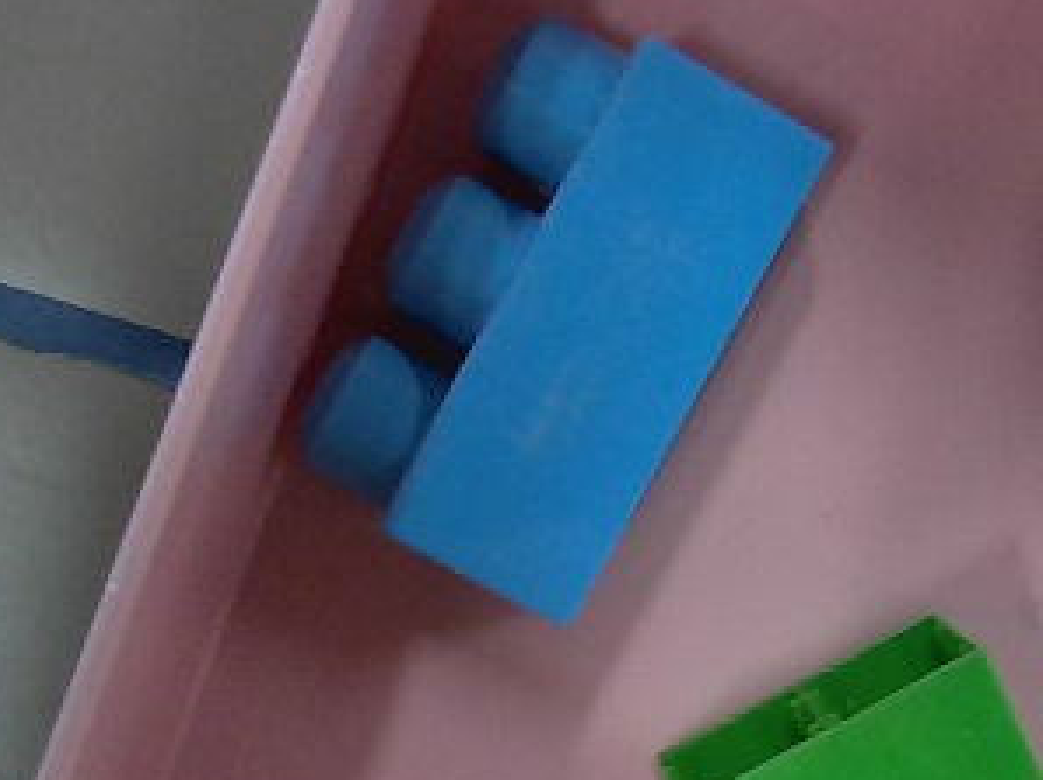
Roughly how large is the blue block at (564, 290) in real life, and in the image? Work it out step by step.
Actual size ~ 9.4 cm
Endpoints: (421, 552), (690, 61)
Size in pixels = sqrt((690 - 421)**2 + (552 - 61)**2) = 560 px
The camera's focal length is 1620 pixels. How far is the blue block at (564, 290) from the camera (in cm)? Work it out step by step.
Distance from the camera = focal length * actual size / size in pixels = 1620 * 9.4 / 560 = 27.2 cm
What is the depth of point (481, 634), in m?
0.32
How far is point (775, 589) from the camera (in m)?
0.32
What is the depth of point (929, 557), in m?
0.33
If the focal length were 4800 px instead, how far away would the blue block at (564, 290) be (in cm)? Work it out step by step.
Distance from the camera = focal length * actual size / size in pixels = 4800 * 9.4 / 560 = 80.6 cm
